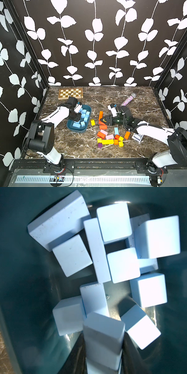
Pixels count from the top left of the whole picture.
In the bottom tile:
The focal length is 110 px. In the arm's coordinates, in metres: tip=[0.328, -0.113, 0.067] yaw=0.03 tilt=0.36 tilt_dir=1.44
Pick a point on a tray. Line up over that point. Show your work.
Tray: at (2, 268)
Going straight down, the gripper lands at: (101, 336)
Gap right in the picture ≈ -0.074 m
Gap up in the picture ≈ 0.058 m
Picture right, in the arm's axes = (cos(yaw), sin(yaw)) = (cos(0.03), sin(0.03)) = (1.000, 0.030)
Picture up, in the arm's axes = (-sin(yaw), cos(yaw)) = (-0.030, 1.000)
Move = gap right · picture right + gap up · picture up = -0.074 · (1.000, 0.030) + 0.058 · (-0.030, 1.000) = (-0.076, 0.056) m
Goal = tip + move = (0.328, -0.113) + (-0.076, 0.056) = (0.252, -0.057) m
Length of the move = √((-0.076)² + 0.056²) = 0.094 m
Lined up before moving (within 0.02 m)? 0.094 ≥ 0.02, so no
